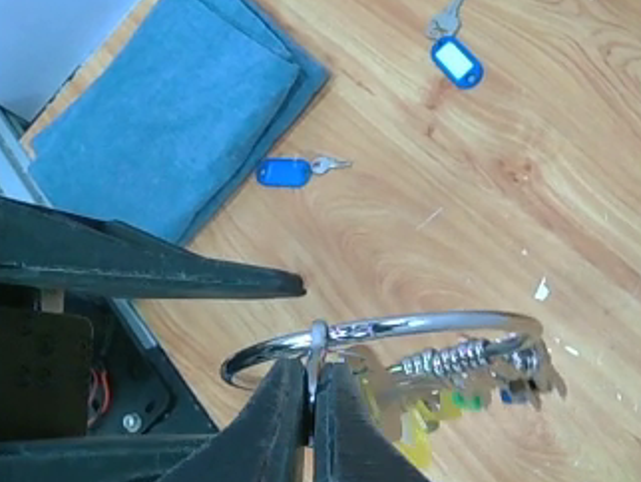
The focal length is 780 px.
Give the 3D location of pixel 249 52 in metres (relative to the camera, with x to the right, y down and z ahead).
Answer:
(-0.054, -0.144, 0.604)

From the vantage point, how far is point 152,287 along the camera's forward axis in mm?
201

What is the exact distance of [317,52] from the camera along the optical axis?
0.623 m

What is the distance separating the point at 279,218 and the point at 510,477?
254mm

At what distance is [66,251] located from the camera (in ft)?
0.625

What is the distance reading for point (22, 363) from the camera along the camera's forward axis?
8.51 inches

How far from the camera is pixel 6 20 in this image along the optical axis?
756 mm

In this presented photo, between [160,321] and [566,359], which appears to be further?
[160,321]

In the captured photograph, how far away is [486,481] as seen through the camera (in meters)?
0.455

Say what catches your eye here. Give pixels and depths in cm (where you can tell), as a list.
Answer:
- ring (379, 329)
- blue-headed key (293, 170): 59.1 cm
- folded blue cloth (182, 106): 64.3 cm
- blue tag (456, 62): 55.5 cm

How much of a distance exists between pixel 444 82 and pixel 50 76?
45.5 centimetres

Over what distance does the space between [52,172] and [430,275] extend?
0.373m

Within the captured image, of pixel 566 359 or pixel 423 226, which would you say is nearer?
pixel 566 359

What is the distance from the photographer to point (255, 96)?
1.938 ft

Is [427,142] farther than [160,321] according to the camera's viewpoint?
No

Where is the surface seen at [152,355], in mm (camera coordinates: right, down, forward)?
(-129, 88, 597)

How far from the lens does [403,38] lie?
23.18 inches

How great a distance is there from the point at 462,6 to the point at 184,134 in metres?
0.238
